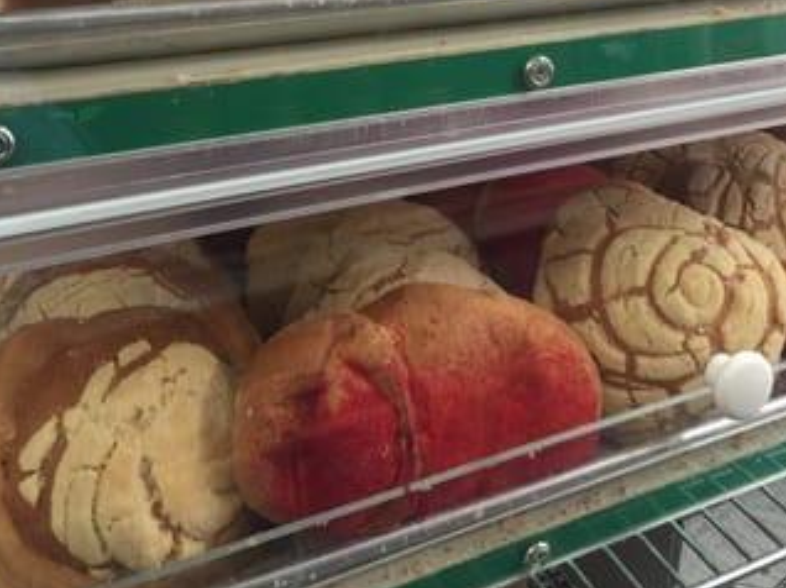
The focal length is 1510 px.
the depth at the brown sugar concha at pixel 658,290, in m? 0.660 metres
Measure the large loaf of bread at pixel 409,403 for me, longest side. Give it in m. 0.142 metres
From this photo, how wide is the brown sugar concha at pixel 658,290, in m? 0.113 metres
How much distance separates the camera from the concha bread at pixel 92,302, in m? 0.590 metres
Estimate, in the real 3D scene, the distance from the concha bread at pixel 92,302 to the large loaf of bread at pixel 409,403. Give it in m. 0.130 metres
